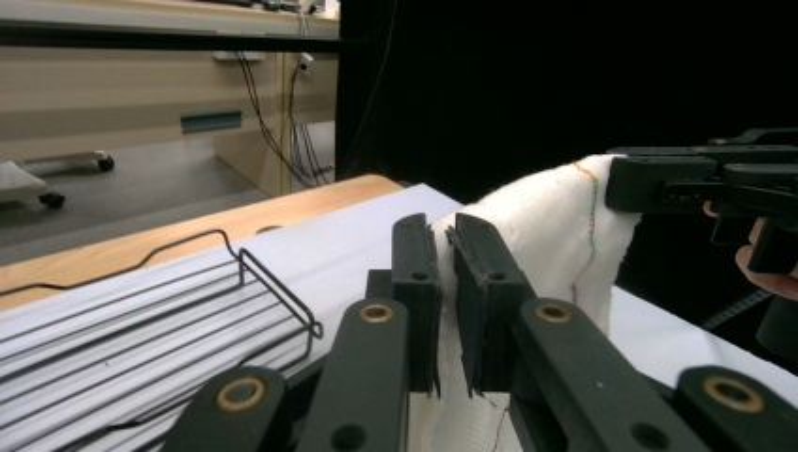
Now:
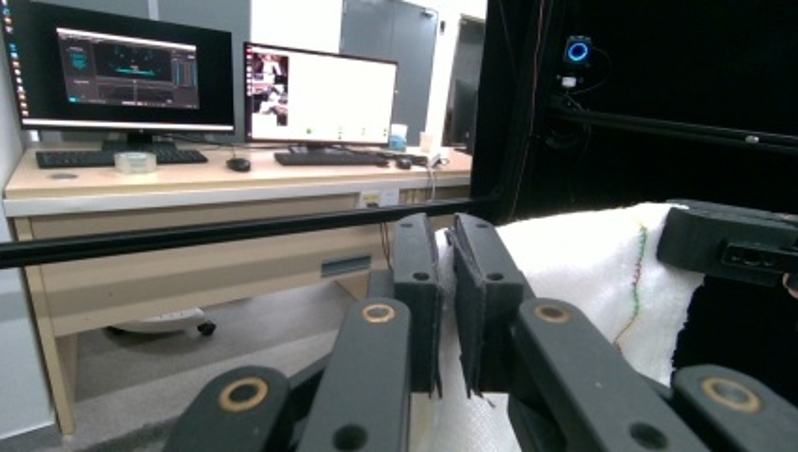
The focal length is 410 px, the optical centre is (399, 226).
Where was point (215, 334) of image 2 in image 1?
[65, 206]
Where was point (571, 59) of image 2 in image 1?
out of view
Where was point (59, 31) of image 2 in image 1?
out of view
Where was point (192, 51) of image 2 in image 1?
out of view
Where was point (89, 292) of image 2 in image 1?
out of view
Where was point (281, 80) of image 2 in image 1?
out of view
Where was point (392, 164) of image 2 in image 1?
[257, 7]
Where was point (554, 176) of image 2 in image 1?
[430, 20]
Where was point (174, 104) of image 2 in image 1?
out of view
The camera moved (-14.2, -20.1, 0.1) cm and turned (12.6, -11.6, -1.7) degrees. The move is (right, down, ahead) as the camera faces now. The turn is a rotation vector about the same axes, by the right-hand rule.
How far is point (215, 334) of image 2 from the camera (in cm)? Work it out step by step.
Match in image 1: (65, 206)
Lens distortion: small
Corrected for the turn = (65, 206) rotated by (-12.6, 11.6, 1.7) degrees = (182, 286)
Disparity in y = 286 - 334 = -48 px
Pixels from centre = 286 - 226 = 60 px
Depth = (focal length · move down - pixels from centre · move ahead) / disparity = (410 · (-20.1) - 60 · 0.1) / (-48) = (-8241 - 6) / (-48) = -8247 / (-48) = 171.8 cm
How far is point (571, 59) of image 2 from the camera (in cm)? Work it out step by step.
Match in image 1: out of view, so can't triangulate
Depth ≈ 128.8 cm
